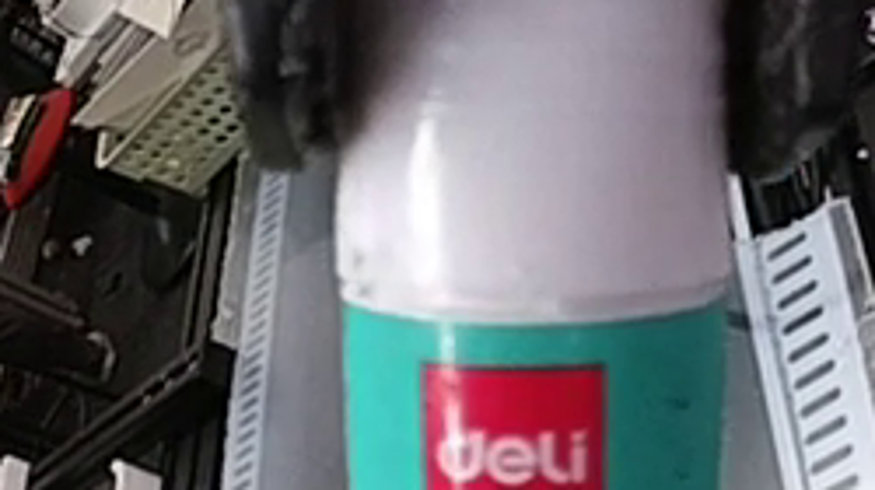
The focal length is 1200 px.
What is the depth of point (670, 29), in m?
0.063
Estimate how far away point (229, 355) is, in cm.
71.4
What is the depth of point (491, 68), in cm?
6.0
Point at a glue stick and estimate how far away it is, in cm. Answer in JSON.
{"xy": [533, 222], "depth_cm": 6.0}
